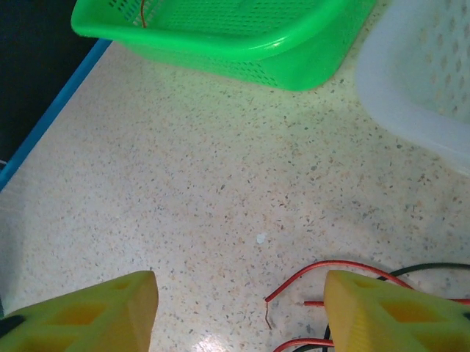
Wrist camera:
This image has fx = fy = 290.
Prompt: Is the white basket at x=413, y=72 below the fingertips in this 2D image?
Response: no

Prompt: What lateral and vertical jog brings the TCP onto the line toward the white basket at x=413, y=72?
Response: 8.2 cm to the right, then 5.8 cm up

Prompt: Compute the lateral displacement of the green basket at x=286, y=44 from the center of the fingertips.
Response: 2.8 cm to the right

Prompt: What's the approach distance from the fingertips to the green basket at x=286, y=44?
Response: 11.8 cm

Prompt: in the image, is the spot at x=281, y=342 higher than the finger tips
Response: no

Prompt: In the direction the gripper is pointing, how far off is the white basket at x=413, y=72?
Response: 7.5 cm

